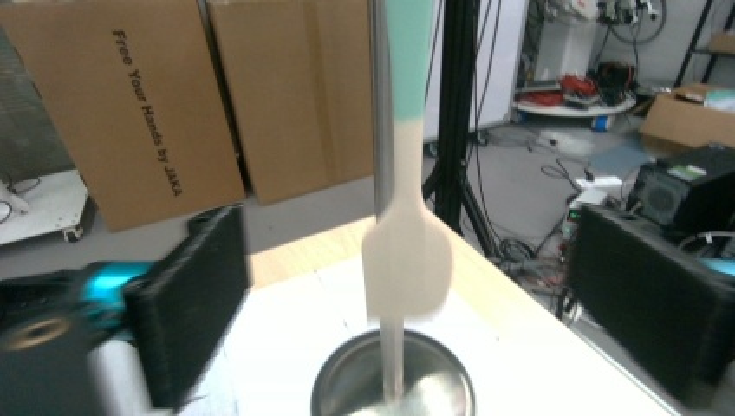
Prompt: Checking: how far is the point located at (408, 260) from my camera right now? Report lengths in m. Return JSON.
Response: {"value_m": 0.13}

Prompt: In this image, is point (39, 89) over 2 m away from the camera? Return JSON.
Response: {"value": false}

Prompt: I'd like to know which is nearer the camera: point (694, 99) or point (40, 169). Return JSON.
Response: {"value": "point (694, 99)"}

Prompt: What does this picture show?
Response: A spatula with a pale head and a green upper part hangs over a shiny metal bowl on a table, with dark gripper fingers on either side and cardboard boxes and cables in the background.

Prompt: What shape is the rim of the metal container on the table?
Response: The rim is round.

